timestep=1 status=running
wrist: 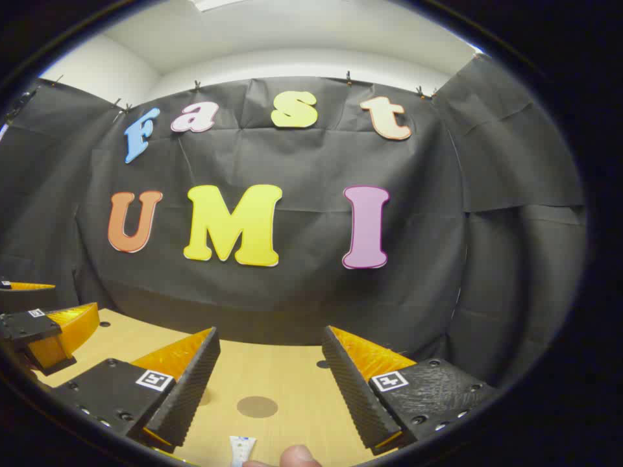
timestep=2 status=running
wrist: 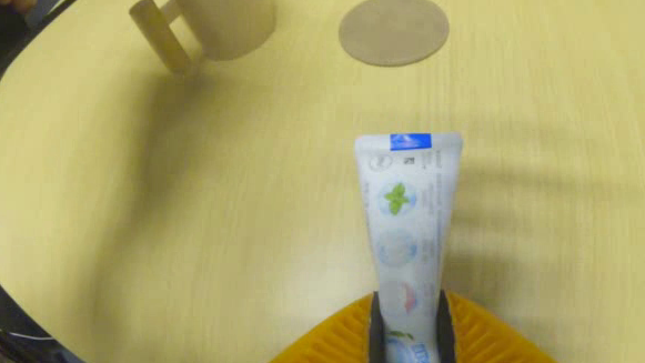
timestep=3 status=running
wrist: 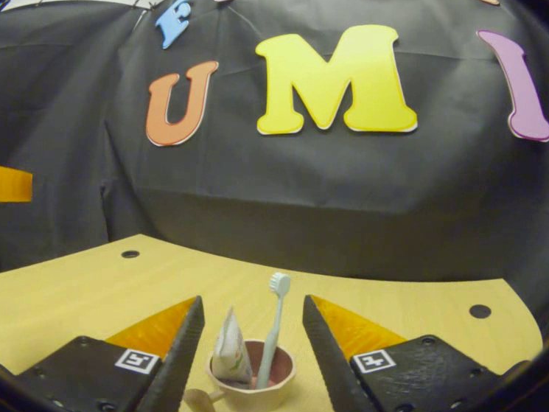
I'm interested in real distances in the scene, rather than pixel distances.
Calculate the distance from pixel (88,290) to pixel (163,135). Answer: 20.6 inches
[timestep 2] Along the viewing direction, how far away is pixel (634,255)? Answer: 6.2 inches
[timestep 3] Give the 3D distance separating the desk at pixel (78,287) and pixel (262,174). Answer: 19.7 inches
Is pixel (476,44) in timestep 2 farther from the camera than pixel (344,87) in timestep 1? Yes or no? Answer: no
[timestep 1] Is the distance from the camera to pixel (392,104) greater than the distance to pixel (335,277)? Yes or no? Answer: yes
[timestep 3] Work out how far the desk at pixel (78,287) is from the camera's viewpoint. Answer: 13.2 inches
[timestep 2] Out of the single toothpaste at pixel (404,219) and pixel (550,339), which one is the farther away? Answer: pixel (550,339)
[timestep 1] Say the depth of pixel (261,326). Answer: 25.3 inches
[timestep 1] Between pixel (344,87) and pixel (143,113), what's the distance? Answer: 43.6 inches
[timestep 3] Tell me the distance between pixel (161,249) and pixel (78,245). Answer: 17.0 inches
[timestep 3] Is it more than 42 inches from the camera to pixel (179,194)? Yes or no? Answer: no
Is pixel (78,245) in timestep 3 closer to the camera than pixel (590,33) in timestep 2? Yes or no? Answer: no
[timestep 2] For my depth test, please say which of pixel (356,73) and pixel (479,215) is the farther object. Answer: pixel (356,73)
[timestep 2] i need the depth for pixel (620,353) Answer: 5.5 inches
